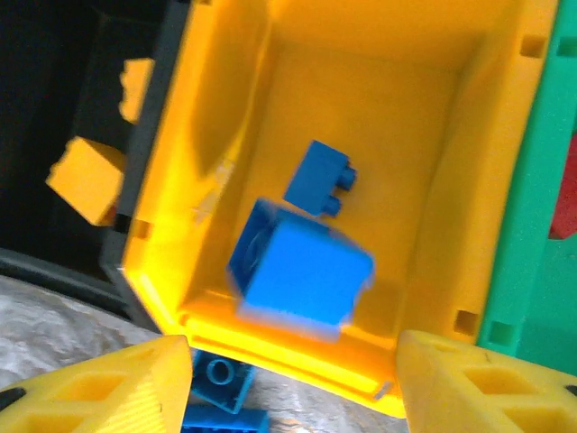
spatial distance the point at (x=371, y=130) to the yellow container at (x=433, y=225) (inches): 2.4
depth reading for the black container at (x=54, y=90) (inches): 8.0
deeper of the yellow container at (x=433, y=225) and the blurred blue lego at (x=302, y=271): yellow container
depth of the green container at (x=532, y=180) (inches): 4.2
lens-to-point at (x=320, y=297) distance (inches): 4.9
